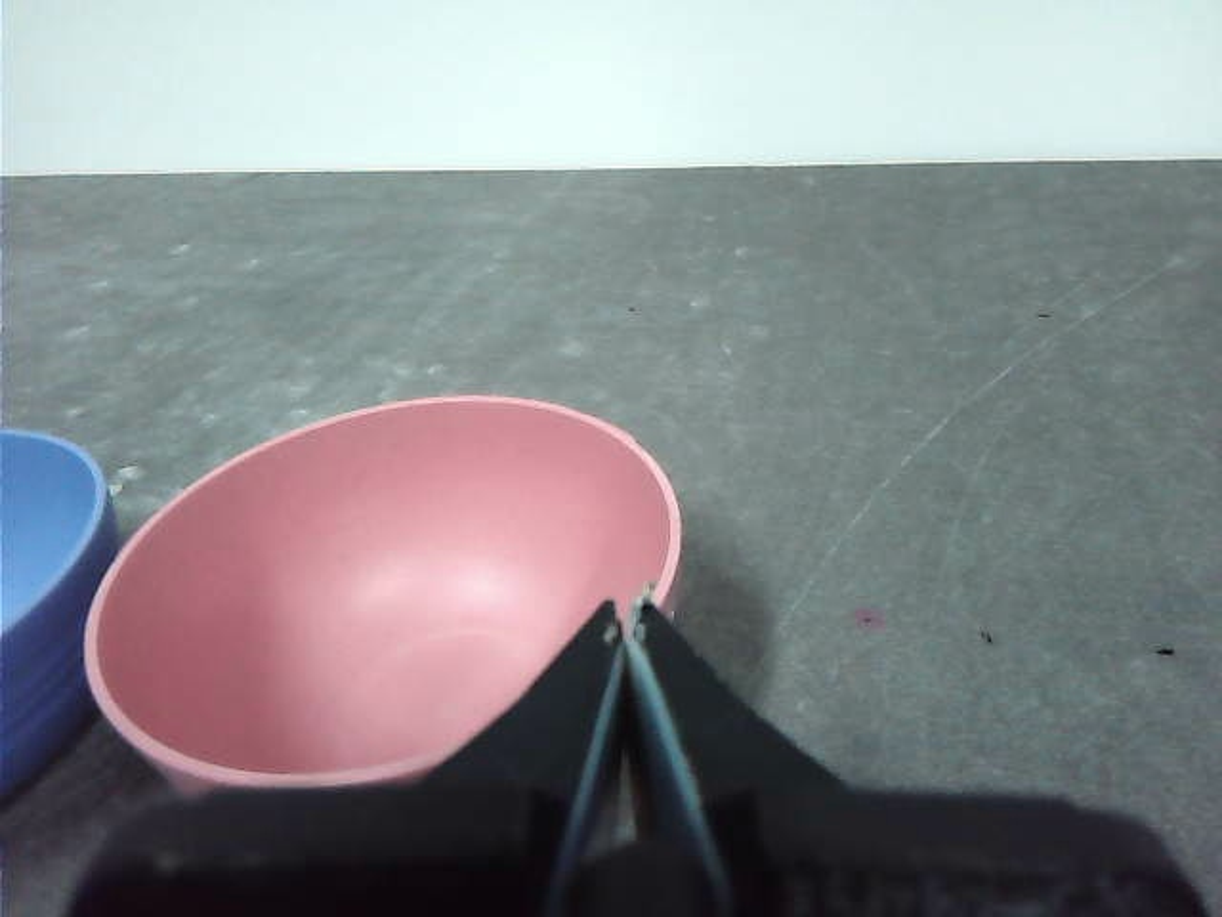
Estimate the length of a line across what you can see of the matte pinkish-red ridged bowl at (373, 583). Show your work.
True size ≈ 14.6 cm
Opposite edges: (140, 748), (601, 421)
Size in pixels = √((601 - 140)² + (748 - 421)²) = 565 px
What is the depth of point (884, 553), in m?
0.318
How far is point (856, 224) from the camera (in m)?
0.597
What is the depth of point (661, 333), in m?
0.482
